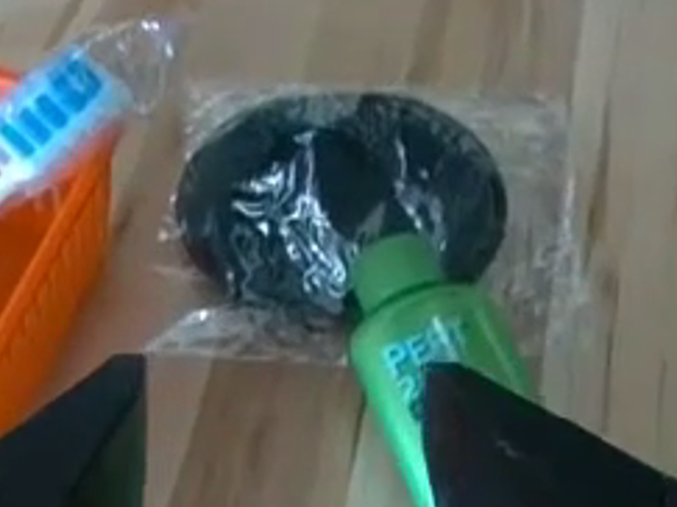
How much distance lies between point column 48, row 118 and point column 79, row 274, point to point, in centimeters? 5 centimeters.
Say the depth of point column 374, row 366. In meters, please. 0.23 meters.
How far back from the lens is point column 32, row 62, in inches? 12 inches.
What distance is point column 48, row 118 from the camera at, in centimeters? 21 centimeters.
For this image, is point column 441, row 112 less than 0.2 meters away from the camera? No.
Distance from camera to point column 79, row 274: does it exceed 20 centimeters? Yes.
